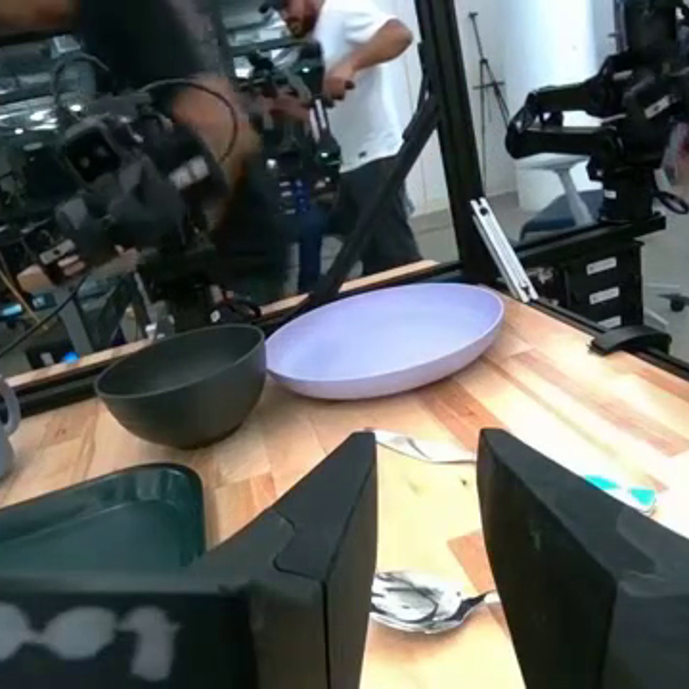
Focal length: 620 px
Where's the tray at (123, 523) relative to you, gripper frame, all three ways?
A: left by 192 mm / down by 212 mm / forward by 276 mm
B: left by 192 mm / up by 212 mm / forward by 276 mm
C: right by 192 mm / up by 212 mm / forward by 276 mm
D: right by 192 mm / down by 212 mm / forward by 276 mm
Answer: A: left by 192 mm / down by 212 mm / forward by 276 mm
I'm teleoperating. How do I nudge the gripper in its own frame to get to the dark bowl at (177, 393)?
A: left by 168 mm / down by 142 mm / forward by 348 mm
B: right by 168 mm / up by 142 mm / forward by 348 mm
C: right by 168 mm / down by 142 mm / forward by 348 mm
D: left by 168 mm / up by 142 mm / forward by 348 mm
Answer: A: left by 168 mm / down by 142 mm / forward by 348 mm
